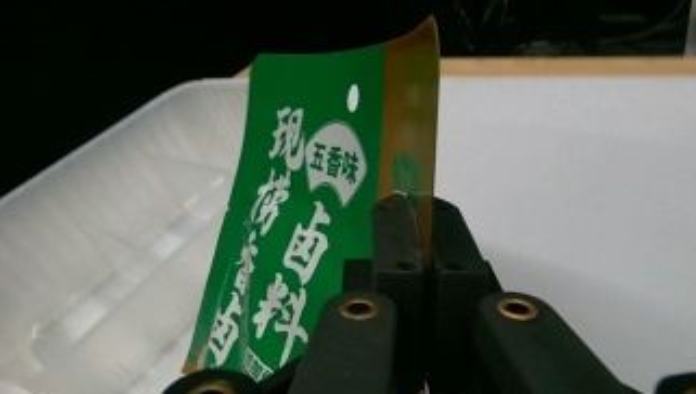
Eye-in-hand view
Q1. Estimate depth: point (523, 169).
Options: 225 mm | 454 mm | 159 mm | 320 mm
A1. 320 mm

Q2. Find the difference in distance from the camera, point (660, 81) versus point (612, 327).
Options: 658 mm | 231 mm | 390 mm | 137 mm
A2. 137 mm

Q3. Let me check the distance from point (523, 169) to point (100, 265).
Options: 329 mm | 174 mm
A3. 329 mm

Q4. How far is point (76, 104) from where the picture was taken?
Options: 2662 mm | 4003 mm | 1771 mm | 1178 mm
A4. 1178 mm

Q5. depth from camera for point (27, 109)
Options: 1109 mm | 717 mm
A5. 1109 mm

